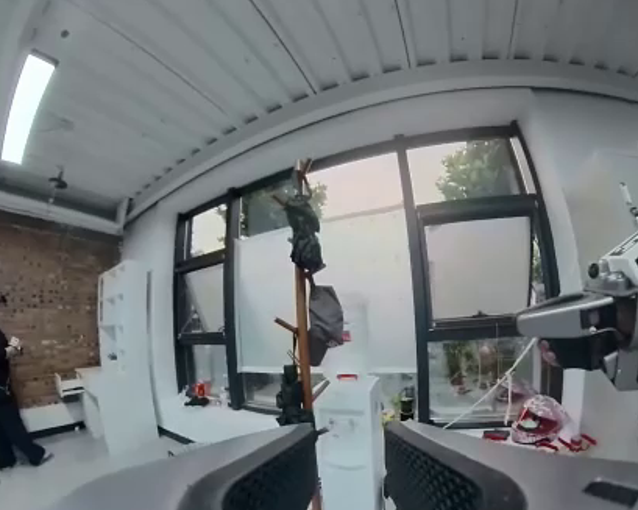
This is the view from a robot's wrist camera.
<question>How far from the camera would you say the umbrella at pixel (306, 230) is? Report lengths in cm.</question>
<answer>~68 centimetres</answer>
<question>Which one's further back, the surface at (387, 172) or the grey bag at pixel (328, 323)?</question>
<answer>the surface at (387, 172)</answer>
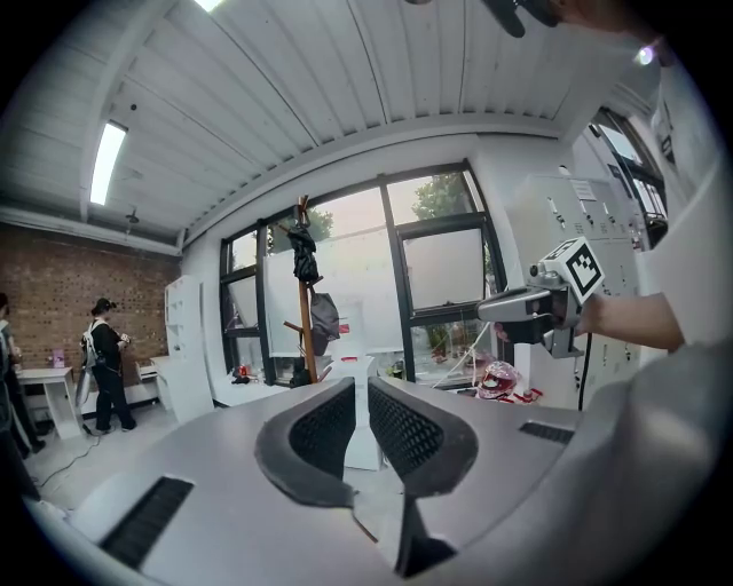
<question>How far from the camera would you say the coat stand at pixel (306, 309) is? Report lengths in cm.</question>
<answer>~64 centimetres</answer>
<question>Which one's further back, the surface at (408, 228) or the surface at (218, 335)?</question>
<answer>the surface at (218, 335)</answer>
